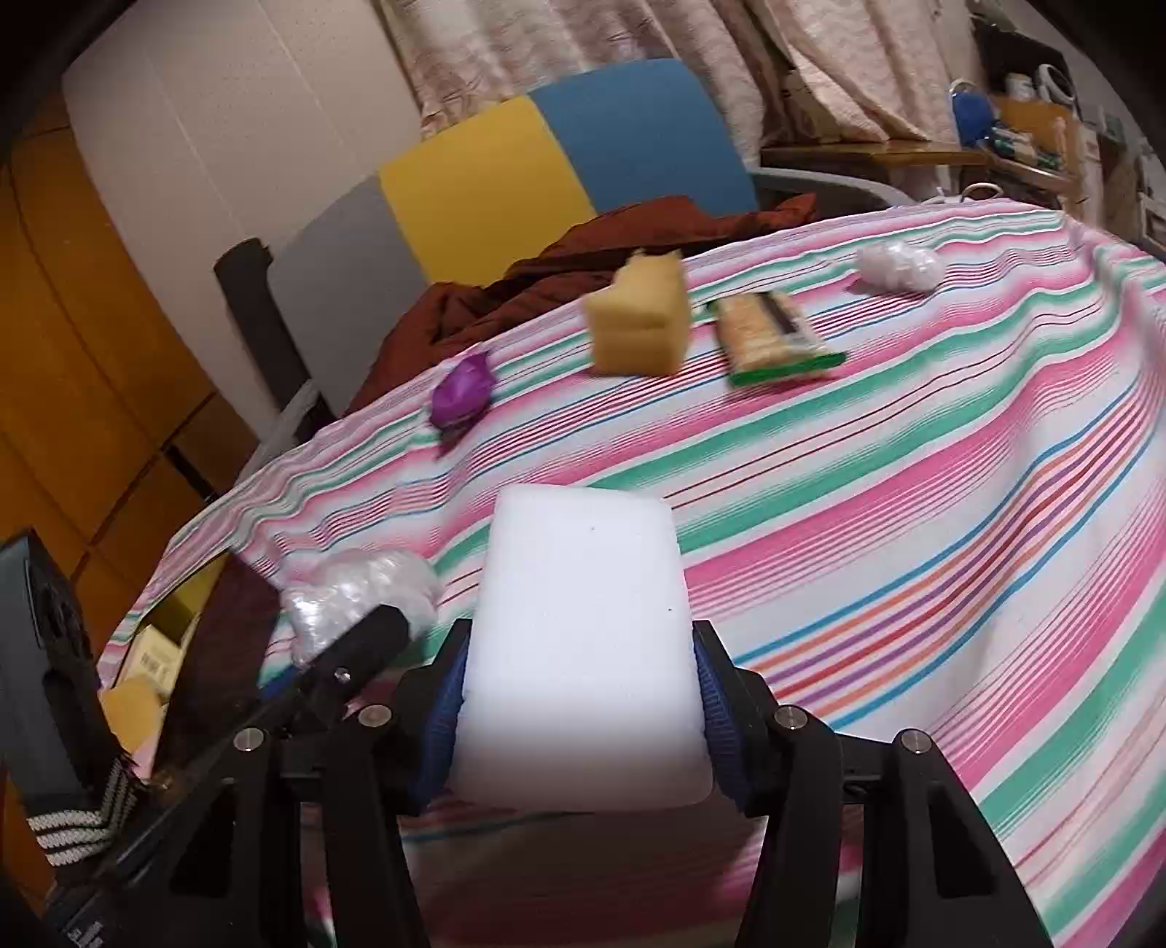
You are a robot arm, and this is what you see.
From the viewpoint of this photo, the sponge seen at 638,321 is 22.6 centimeters away.
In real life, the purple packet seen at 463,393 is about 5.0 centimeters long.
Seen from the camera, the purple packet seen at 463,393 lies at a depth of 26.9 centimeters.
